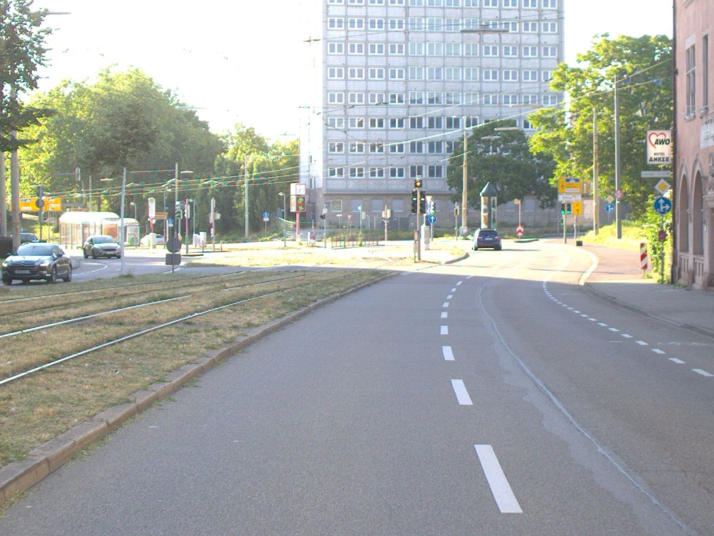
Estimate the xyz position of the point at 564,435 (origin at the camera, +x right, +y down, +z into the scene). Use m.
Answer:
(1.61, 1.29, 13.24)

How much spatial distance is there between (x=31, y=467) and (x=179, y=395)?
5.65m

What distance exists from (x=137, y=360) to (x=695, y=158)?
1529 inches

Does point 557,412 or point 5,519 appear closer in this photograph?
point 5,519

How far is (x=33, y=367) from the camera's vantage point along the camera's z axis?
1681cm

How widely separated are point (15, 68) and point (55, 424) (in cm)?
2990

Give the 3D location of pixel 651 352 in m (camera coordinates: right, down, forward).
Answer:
(4.10, 1.17, 23.79)

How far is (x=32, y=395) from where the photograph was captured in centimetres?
1411

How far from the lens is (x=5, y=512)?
8.97m

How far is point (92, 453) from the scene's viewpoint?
11.4m

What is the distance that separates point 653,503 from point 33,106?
1311 inches

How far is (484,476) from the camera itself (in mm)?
10794

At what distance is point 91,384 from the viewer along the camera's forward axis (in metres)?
15.4

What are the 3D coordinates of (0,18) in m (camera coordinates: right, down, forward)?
(-9.03, -6.27, 42.72)

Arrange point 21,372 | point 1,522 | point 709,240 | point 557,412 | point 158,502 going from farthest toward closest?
point 709,240, point 21,372, point 557,412, point 158,502, point 1,522

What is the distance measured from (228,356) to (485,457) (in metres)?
8.37

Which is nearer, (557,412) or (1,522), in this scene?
(1,522)

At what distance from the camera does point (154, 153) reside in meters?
57.6

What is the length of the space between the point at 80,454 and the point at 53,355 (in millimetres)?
7347

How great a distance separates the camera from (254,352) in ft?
72.1

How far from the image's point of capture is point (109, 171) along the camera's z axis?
187ft

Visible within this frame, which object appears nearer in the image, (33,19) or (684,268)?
(33,19)

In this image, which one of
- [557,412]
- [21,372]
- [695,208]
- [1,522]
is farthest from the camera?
[695,208]
